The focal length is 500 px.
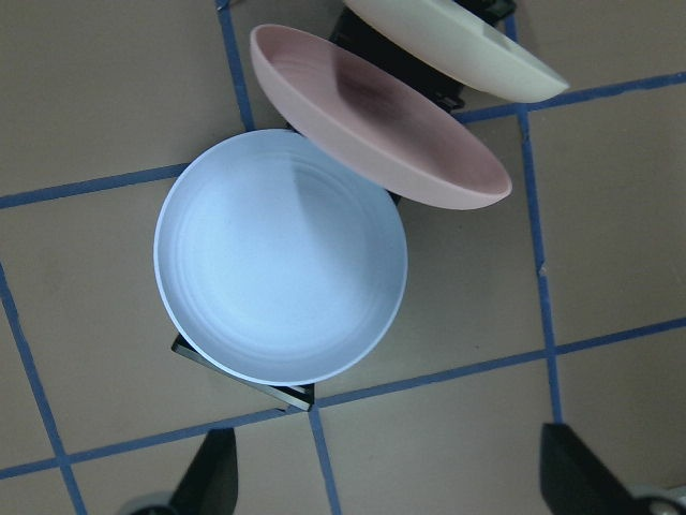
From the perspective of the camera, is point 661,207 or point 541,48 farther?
point 661,207

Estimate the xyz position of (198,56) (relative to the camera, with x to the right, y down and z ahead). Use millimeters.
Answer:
(-122, -169, 413)

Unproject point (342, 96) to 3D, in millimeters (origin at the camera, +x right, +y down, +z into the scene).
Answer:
(-2, -118, 360)

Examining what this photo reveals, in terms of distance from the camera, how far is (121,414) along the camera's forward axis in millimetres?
461

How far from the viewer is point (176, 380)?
460 mm

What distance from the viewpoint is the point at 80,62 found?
40.4 cm

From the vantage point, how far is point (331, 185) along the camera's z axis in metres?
0.420

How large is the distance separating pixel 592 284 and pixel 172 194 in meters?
0.396

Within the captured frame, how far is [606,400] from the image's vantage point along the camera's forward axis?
0.513 meters

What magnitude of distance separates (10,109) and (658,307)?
2.039 ft

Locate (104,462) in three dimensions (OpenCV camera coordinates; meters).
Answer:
(-0.228, 0.192, 0.469)

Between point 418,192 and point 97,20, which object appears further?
point 97,20

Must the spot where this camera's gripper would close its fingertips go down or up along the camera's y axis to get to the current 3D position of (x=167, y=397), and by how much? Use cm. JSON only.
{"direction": "down", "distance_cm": 7.1}

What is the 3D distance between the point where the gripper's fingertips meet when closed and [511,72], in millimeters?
214

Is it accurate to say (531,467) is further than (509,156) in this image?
Yes

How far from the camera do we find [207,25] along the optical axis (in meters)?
0.410

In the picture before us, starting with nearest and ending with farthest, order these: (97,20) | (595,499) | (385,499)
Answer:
(595,499) → (97,20) → (385,499)

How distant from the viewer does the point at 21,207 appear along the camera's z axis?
41.9 cm

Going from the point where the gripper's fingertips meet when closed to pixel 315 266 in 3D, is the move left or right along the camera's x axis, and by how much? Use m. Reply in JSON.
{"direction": "left", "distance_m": 0.038}

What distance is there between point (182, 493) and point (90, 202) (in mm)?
375

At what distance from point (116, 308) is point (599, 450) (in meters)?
0.504

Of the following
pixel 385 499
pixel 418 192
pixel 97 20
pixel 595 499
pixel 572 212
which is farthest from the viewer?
pixel 385 499

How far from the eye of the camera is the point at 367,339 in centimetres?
40.3

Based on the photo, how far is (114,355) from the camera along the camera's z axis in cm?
45.0

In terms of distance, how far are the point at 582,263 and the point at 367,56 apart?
282 mm

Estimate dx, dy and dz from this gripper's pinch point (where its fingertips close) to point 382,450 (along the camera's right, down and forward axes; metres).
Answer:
(0.024, 0.133, 0.336)

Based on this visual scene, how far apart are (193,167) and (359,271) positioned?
6.26 inches
